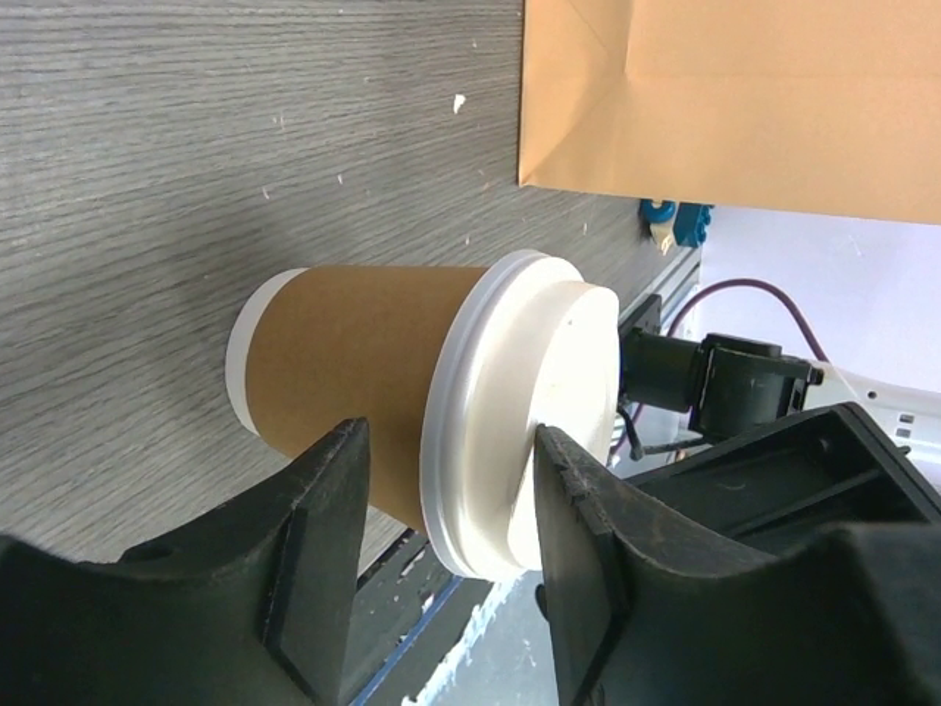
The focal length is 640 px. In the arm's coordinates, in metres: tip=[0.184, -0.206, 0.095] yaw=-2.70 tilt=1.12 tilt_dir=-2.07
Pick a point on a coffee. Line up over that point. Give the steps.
Coffee: at (358, 368)
Spot straight below the gripper: (355, 409)
Gap right in the image ≈ 0.001 m
Gap up in the image ≈ 0.011 m
Image right, in the arm's axes = (cos(yaw), sin(yaw)) = (cos(-2.70), sin(-2.70)) = (-0.904, -0.427)
Image up, in the arm's axes = (-sin(yaw), cos(yaw)) = (0.427, -0.904)
Move = gap right × image right + gap up × image up = 0.001 × (-0.904, -0.427) + 0.011 × (0.427, -0.904) = (0.004, -0.010) m
Goal = tip + move = (0.184, -0.206) + (0.004, -0.010) = (0.188, -0.216) m
Distance to move = √(0.004² + (-0.010)²) = 0.011 m
Lined up to begin with (within 0.02 m)? 0.011 < 0.02, so yes
